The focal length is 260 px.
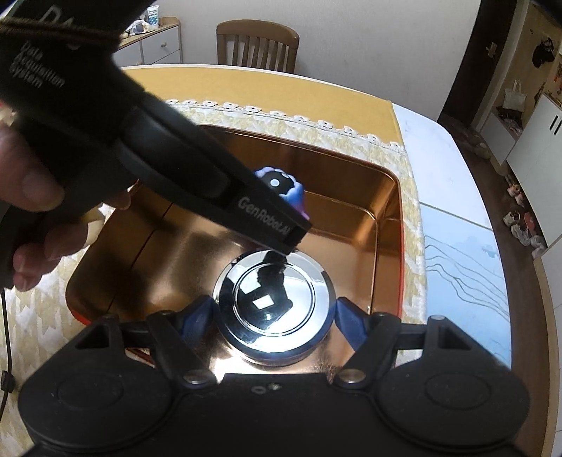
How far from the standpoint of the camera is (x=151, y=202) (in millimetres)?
191

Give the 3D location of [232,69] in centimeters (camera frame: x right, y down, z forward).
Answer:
(-8.8, -34.6, 44.8)

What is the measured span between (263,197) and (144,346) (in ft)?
0.218

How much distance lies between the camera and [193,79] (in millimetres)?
416

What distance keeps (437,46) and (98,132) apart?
1.262 m

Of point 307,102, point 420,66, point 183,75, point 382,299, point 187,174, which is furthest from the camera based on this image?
point 420,66

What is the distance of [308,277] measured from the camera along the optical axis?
140 mm

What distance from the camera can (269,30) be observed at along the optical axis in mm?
787

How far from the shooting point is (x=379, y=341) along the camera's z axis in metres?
0.073

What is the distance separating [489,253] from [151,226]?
0.364 m

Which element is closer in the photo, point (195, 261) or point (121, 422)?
point (121, 422)

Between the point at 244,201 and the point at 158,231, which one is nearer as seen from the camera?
the point at 244,201

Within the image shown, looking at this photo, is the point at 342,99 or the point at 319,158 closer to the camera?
the point at 319,158

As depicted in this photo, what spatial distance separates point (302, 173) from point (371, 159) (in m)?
0.130

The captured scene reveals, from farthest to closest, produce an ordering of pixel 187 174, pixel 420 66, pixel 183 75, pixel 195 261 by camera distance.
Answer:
pixel 420 66
pixel 183 75
pixel 195 261
pixel 187 174

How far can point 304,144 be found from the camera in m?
0.203

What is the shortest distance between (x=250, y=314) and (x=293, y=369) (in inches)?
2.12

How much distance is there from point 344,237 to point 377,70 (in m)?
1.076

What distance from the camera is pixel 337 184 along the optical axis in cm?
22.2

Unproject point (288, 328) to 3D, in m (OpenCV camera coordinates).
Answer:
(0.007, 0.044, 0.126)

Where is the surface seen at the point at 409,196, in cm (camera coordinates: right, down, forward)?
(15.4, -5.0, 27.0)

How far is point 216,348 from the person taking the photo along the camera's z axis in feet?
0.531

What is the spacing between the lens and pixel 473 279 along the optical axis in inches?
8.52
